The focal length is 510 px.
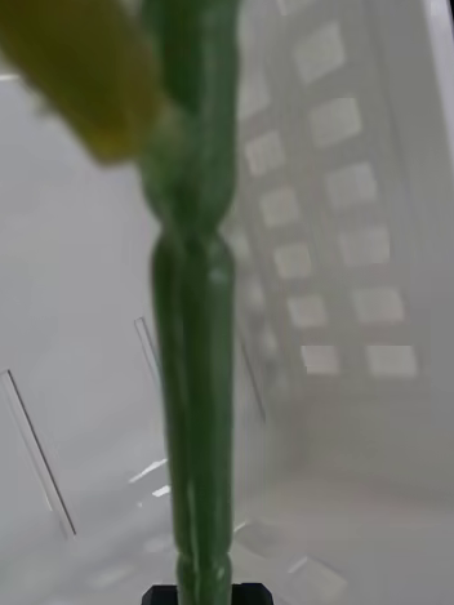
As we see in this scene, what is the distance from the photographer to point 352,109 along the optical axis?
0.196m

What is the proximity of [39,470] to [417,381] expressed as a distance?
0.156 meters

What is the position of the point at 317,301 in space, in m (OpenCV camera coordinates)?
(0.041, 0.000, 0.236)

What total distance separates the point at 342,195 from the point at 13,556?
191 millimetres

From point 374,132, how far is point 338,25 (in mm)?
39

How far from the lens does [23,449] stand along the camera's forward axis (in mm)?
185

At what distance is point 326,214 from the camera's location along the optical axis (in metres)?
0.219

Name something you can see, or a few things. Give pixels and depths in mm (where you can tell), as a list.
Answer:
- green stem [195,359]
- slotted white tray [360,257]: 213 mm

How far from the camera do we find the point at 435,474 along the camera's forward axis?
21.5 cm

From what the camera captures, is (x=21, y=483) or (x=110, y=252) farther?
(x=110, y=252)

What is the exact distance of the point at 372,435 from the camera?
23.3 centimetres

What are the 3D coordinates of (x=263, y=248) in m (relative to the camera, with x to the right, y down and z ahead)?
(0.017, -0.025, 0.246)

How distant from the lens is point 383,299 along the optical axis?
0.212 metres

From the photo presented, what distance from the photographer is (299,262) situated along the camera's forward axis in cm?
23.7

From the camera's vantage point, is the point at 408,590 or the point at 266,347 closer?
the point at 408,590

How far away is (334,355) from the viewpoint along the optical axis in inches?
9.40

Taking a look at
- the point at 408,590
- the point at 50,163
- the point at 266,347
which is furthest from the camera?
the point at 266,347

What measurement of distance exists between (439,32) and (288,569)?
200mm
